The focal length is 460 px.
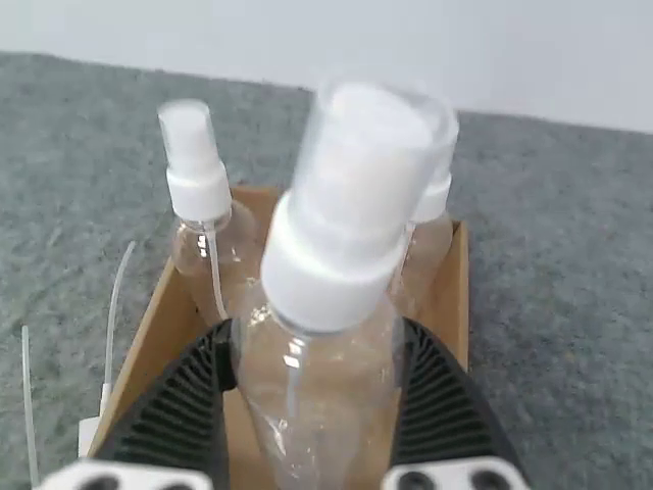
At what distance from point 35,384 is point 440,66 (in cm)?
48.4

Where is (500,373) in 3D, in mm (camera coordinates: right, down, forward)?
(124, 96, 349)

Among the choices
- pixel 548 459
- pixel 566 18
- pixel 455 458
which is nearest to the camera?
pixel 455 458

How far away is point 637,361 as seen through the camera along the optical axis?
35.7cm

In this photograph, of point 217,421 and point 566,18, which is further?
point 566,18

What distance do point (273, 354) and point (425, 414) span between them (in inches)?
1.51

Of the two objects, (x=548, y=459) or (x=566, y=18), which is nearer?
(x=548, y=459)

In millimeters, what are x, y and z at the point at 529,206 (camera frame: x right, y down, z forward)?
(190, -38, 453)

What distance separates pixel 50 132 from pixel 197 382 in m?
0.504

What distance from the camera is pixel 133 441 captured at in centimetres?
8.5

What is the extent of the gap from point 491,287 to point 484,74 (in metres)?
0.259

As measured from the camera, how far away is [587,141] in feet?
1.655

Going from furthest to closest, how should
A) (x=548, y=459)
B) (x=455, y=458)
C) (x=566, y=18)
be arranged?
(x=566, y=18), (x=548, y=459), (x=455, y=458)

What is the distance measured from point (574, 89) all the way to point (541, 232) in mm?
192

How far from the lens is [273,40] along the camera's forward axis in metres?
0.522

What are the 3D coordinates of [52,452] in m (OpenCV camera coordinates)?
(-0.187, 0.136, 0.303)

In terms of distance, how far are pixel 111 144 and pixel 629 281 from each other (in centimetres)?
51.6

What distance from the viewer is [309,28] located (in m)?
0.505

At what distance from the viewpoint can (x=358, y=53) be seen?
20.42 inches

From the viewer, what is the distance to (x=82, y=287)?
386 mm

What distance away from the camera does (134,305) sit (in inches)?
15.01

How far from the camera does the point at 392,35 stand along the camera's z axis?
1.641ft

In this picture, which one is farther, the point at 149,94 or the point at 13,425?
the point at 149,94
